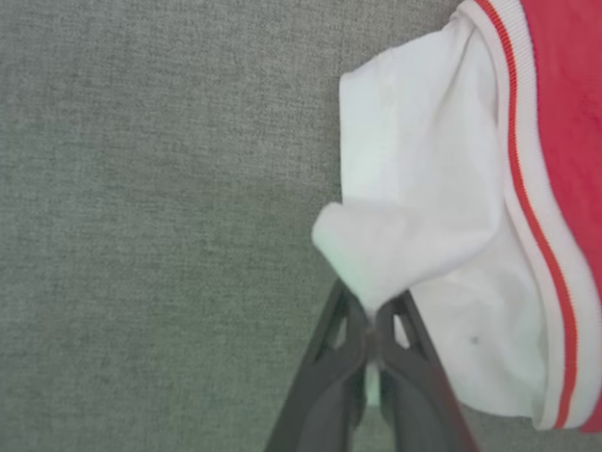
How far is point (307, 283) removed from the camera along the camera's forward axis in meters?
0.146

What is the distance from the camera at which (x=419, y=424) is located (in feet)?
0.209

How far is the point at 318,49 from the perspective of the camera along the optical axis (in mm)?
147

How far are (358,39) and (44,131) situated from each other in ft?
0.312

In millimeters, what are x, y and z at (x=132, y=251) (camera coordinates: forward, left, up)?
(143, 47, -7)

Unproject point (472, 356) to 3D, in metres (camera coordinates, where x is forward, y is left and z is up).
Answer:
(0.132, -0.049, -0.038)

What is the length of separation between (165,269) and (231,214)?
0.024 m

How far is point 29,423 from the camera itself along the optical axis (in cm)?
14.1

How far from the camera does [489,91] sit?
134 mm

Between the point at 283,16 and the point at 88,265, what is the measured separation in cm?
9.3

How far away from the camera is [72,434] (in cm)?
14.2

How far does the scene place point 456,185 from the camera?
0.127m

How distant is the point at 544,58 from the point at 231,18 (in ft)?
0.327

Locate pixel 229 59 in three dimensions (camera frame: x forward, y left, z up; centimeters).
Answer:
(14.6, 2.1, 5.0)

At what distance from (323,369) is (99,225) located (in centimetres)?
9.3

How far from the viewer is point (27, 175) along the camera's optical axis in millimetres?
142

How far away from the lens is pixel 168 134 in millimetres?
144

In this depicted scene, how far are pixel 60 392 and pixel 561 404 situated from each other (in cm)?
14.0
